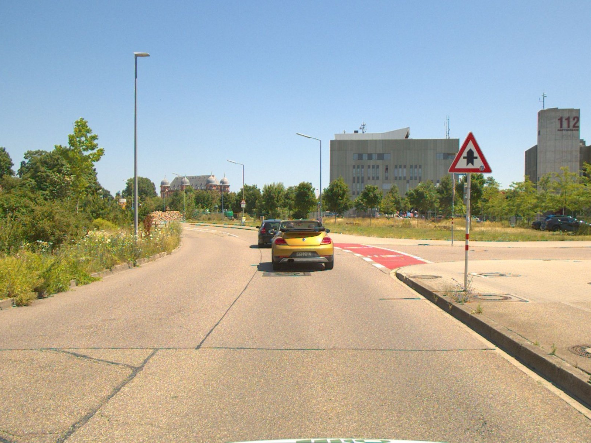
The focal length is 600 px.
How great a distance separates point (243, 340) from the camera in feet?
23.8

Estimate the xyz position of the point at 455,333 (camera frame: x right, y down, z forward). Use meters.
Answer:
(2.08, 1.38, 7.71)

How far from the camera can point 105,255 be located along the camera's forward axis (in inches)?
668

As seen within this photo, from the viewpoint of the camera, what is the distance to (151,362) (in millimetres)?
6283

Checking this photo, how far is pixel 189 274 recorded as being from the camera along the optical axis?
15941 mm

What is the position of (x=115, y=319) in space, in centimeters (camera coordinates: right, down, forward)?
(-269, 139, 898)

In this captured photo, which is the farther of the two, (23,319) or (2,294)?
(2,294)

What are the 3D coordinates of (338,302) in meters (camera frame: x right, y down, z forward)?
(0.77, 1.38, 10.66)

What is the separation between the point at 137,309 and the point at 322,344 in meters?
4.17

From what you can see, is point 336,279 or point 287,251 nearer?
point 336,279

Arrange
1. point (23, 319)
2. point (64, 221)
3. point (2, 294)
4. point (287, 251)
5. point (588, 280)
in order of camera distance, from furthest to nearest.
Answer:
point (64, 221) > point (287, 251) > point (588, 280) > point (2, 294) > point (23, 319)

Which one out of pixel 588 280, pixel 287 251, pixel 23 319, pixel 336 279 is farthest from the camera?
pixel 287 251

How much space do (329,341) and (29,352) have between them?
3413 millimetres

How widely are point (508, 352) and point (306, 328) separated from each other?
2659 mm

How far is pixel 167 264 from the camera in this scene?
65.3ft

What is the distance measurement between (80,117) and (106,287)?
15.3 metres

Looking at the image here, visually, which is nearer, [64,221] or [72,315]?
[72,315]

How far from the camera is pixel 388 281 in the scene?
13697mm

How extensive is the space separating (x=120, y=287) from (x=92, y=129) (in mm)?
15493

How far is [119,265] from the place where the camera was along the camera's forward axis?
17.9 meters

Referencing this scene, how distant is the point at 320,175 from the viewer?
2237 inches

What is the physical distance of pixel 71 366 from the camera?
6.14 m

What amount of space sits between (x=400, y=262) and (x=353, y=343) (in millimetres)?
12459
